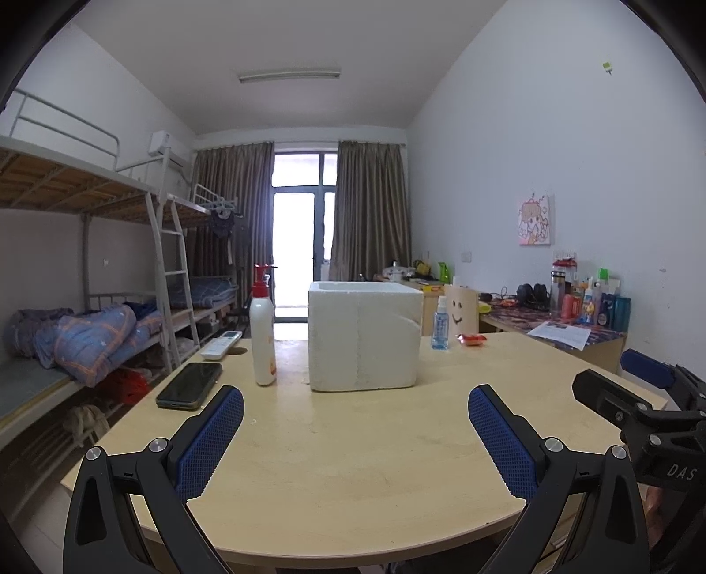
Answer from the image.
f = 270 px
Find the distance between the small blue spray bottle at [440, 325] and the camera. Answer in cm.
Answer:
63.7 cm
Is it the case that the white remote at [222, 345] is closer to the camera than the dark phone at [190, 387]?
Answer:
nope
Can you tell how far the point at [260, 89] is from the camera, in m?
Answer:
2.430 m
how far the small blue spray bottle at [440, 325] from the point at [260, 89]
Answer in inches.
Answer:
140.8 in
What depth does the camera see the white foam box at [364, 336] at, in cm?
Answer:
41.0 cm
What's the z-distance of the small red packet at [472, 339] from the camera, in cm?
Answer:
65.2 cm
